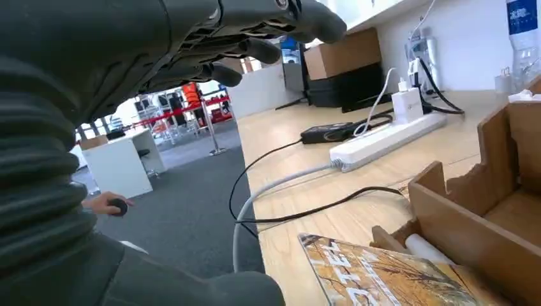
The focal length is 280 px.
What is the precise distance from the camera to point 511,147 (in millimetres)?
160

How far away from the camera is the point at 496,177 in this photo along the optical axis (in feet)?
0.544

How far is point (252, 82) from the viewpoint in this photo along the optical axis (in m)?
1.571

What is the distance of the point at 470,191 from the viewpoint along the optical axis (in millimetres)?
165

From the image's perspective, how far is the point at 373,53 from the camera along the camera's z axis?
3.131 ft

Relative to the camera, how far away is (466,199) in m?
0.166

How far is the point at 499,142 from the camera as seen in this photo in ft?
0.524

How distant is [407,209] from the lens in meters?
0.267

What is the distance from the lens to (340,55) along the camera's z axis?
95.0 centimetres
